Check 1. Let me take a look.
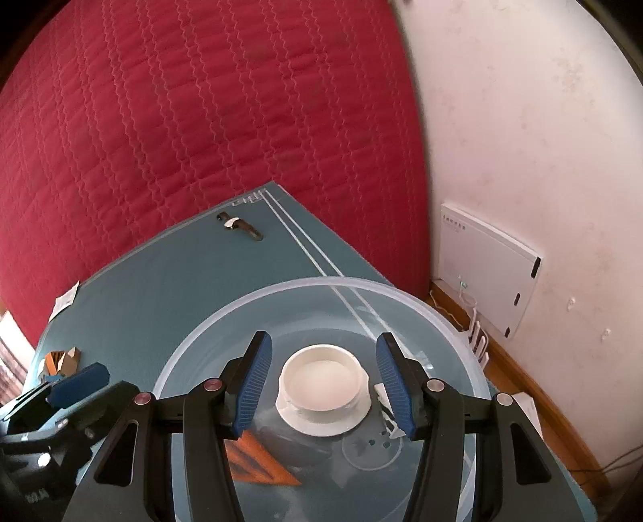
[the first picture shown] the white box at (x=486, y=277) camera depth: 687 millimetres
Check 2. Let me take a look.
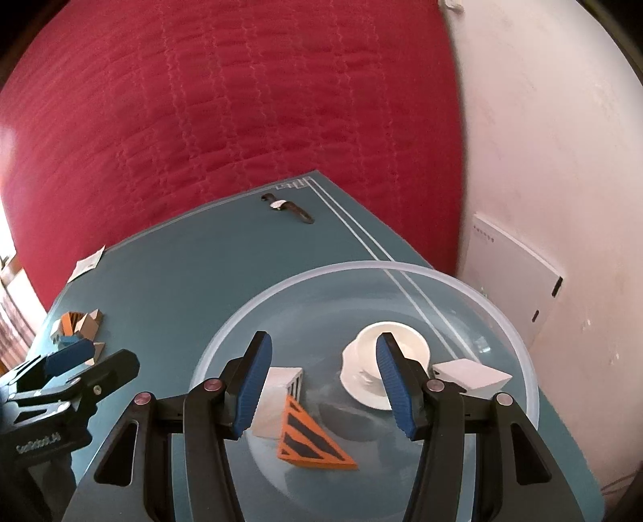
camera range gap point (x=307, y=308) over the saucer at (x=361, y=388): 67 millimetres
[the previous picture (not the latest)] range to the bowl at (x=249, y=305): 204 millimetres
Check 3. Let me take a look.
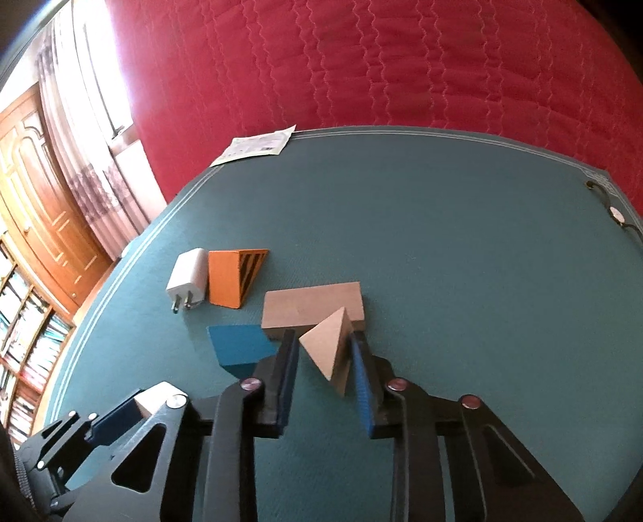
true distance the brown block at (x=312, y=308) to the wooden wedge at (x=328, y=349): 37 millimetres
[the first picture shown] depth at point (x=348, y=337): 196 millimetres
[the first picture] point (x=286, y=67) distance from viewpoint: 437 millimetres
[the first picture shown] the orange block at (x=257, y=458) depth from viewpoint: 125 millimetres
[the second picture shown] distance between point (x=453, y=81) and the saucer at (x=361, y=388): 836 millimetres
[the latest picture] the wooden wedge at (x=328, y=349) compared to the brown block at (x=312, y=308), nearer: the wooden wedge
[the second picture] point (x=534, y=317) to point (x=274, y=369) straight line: 790 millimetres
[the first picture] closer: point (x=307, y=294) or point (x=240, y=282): point (x=307, y=294)
